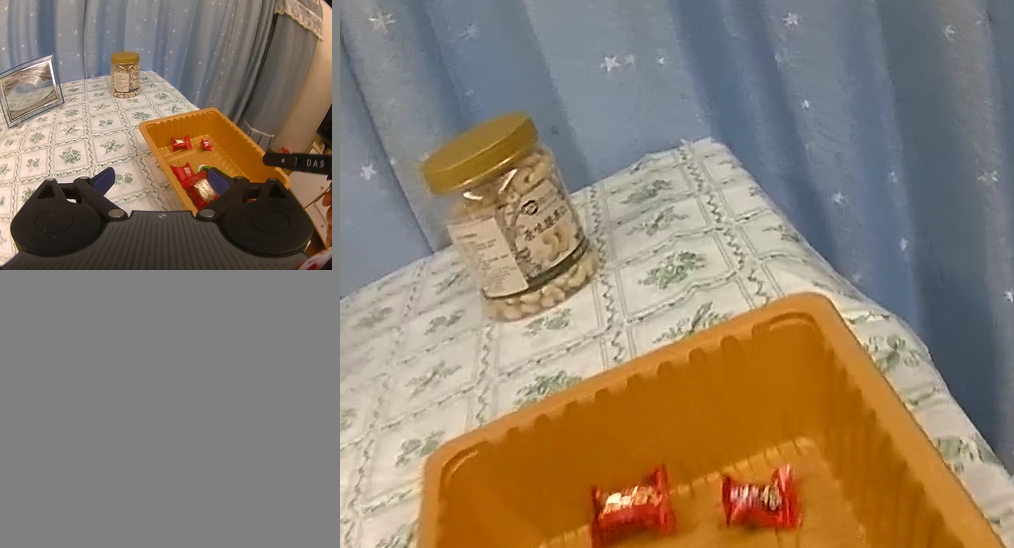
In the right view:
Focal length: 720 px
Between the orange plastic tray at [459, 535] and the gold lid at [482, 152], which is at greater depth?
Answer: the gold lid
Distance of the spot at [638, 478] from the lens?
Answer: around 35.4 centimeters
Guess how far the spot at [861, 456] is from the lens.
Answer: around 28.9 centimeters
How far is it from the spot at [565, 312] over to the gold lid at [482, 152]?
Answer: around 13.5 centimeters
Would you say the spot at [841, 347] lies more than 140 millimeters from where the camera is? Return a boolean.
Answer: true
